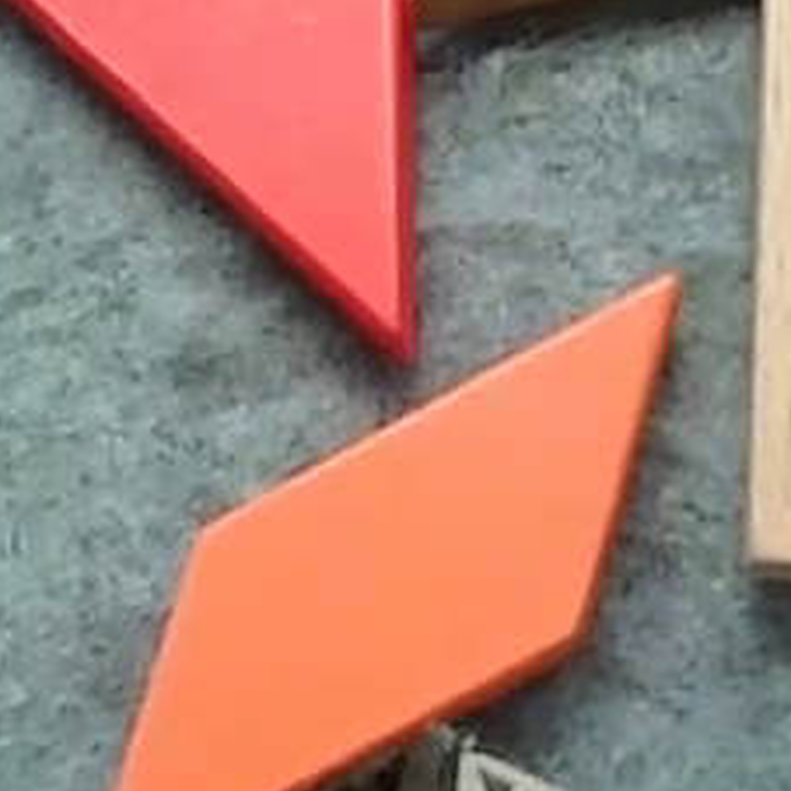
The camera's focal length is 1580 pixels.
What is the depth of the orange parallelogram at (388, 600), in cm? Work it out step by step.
True size ≈ 2.6 cm
Endpoints: (314, 467), (451, 715)
Size in the image = √((451 - 314)² + (715 - 467)²) = 283 px
Depth = focal length × true size / size in the image = 1580 × 2.6 / 283 = 14.5 cm
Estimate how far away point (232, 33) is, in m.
0.151
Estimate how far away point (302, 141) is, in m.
0.147
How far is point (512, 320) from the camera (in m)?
0.151
